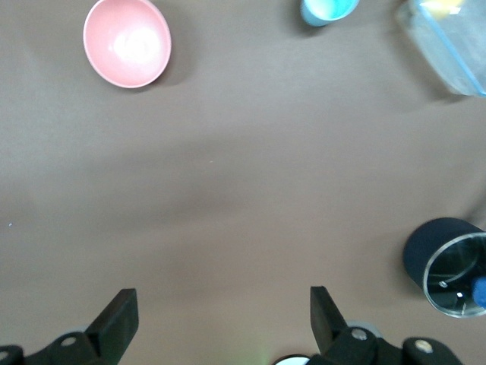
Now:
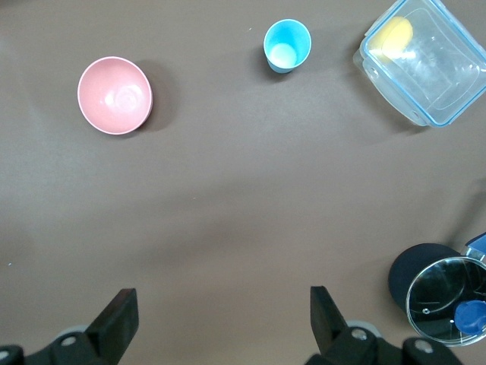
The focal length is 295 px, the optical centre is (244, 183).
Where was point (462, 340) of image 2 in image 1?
[472, 311]
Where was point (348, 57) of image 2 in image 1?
[391, 11]
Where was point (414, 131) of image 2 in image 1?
[452, 100]
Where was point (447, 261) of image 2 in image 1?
[471, 238]
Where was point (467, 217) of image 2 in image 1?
out of view
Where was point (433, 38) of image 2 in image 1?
out of view
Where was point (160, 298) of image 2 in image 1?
[171, 263]
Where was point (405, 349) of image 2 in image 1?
on the gripper
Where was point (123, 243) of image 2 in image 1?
[133, 207]
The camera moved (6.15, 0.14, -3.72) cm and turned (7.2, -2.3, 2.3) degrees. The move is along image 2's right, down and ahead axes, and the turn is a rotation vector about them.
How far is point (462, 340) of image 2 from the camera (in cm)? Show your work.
Match in image 1: (472, 311)
Lens distortion: small
Corrected for the turn = (472, 311) rotated by (-7.2, 2.3, -2.3) degrees = (514, 353)
Shift in x = 514 - 462 = 52 px
Pixels from centre = 514 - 244 = 270 px
Depth = (focal length * move right - pixels from centre * move ahead) / shift = (295 * 6.15 - 270 * (-3.72)) / 52 = (1814.25 - (-1004.4)) / 52 = 2818.65 / 52 = 54.2 cm
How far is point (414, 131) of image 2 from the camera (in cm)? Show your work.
Match in image 1: (452, 100)
Lens distortion: small
Corrected for the turn = (452, 100) rotated by (-7.2, 2.3, -2.3) degrees = (461, 129)
Shift in x = 461 - 414 = 47 px
Pixels from centre = 461 - 244 = 217 px
Depth = (focal length * move right - pixels from centre * move ahead) / shift = (295 * 6.15 - 217 * (-3.72)) / 47 = (1814.25 - (-807.24)) / 47 = 2621.49 / 47 = 55.8 cm
